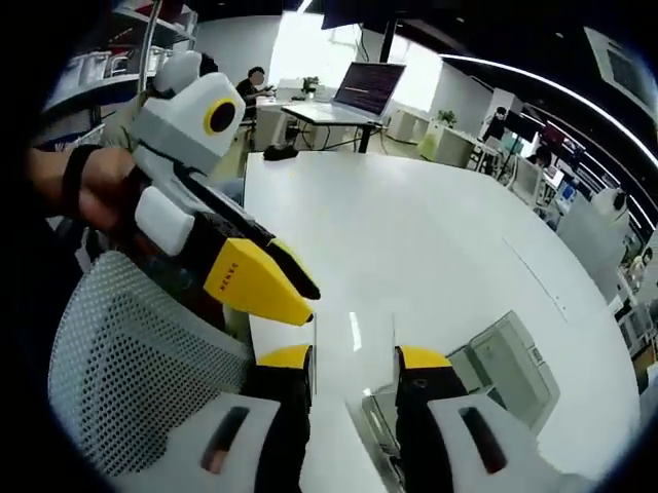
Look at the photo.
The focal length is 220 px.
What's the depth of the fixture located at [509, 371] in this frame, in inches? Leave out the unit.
7
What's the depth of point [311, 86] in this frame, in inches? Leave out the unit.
82
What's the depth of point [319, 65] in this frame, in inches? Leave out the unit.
118
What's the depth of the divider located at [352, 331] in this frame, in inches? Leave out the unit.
9
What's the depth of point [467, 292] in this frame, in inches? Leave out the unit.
12
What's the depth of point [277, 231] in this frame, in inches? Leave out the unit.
13
